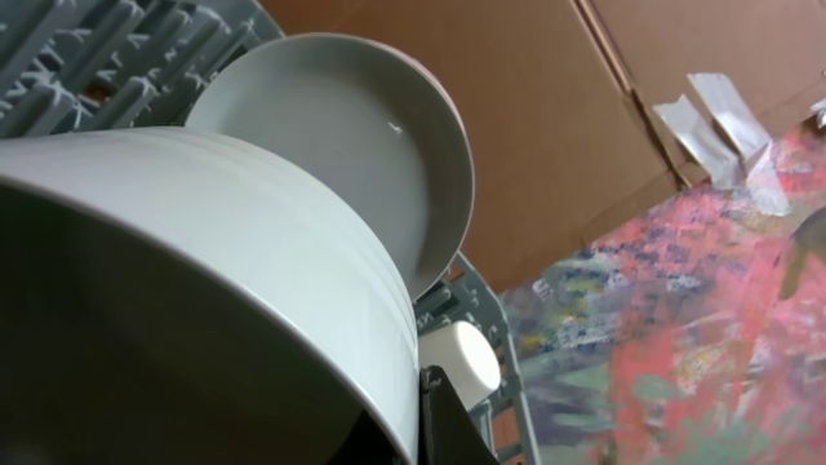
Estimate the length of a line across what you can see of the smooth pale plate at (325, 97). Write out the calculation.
True span ≈ 16.8 cm
Edge pixels: (247, 53), (469, 220)
Apparent span = √((469 - 247)² + (220 - 53)²) = 278 px
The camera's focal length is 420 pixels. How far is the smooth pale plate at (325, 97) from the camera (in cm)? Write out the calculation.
Depth = focal length × true span / apparent span = 420 × 16.8 / 278 = 25.4 cm
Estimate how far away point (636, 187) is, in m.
0.780
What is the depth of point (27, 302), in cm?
10.5
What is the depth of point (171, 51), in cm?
37.8
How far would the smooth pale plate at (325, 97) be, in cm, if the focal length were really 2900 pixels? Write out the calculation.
Depth = focal length × true span / apparent span = 2900 × 16.8 / 278 = 175.3 cm
